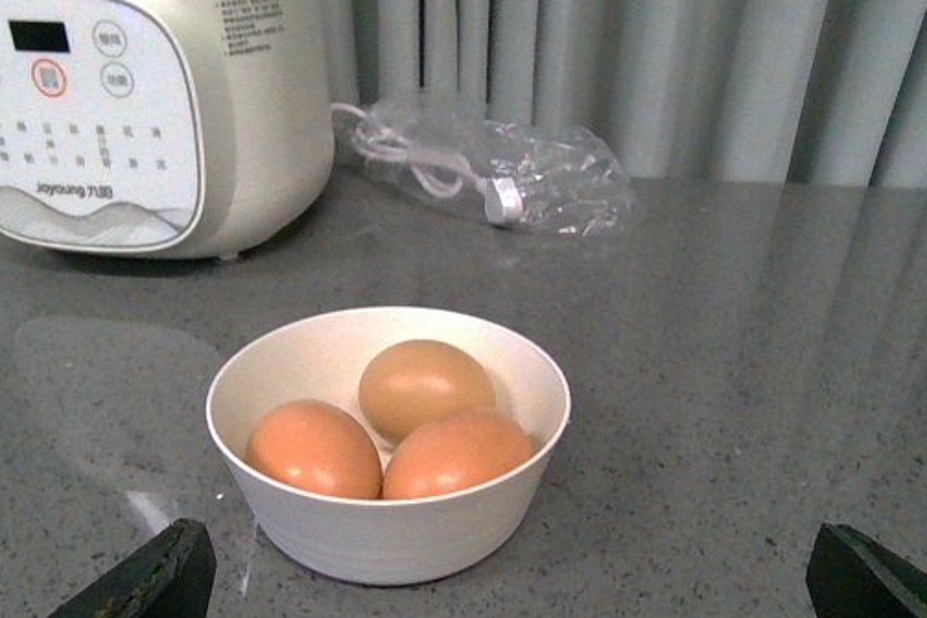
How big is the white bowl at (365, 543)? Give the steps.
Real span ≈ 10.8 cm
Edge pixels: (218, 445), (553, 445)
Span in the image = 553 - 218 = 335 px
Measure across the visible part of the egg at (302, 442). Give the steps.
Real span ≈ 4.2 cm
Edge pixels: (253, 430), (378, 462)
Span in the image = sqrt((378 - 253)^2 + (462 - 430)^2) = 129 px
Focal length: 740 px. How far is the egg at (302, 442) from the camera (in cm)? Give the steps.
Depth = focal length * real span / span in the image = 740 * 4.2 / 129 = 24.1 cm
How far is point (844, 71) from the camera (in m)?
0.606
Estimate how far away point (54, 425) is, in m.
0.305
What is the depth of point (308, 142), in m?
0.468
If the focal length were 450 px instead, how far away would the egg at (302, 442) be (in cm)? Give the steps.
Depth = focal length * real span / span in the image = 450 * 4.2 / 129 = 14.7 cm
